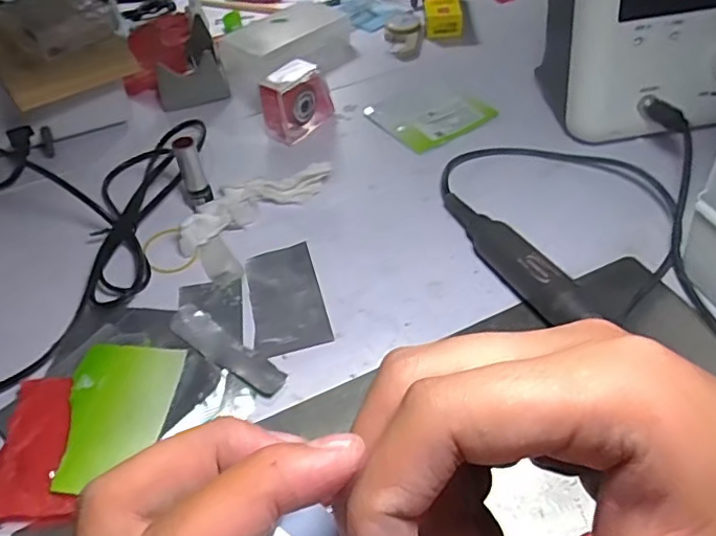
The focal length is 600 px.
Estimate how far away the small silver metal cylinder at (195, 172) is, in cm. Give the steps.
Edge pixels: (179, 137), (202, 204)
True size ≈ 5.2 cm
Size in the image = sqrt((202 - 179)^2 + (204 - 137)^2) = 71 px
Depth = focal length * true size / size in the image = 600 * 5.2 / 71 = 43.9 cm
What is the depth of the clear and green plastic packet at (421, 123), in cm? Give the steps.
Edge pixels: (363, 111), (497, 114)
True size ≈ 11.8 cm
Size in the image = sqrt((497 - 363)^2 + (114 - 111)^2) = 134 px
Depth = focal length * true size / size in the image = 600 * 11.8 / 134 = 52.8 cm
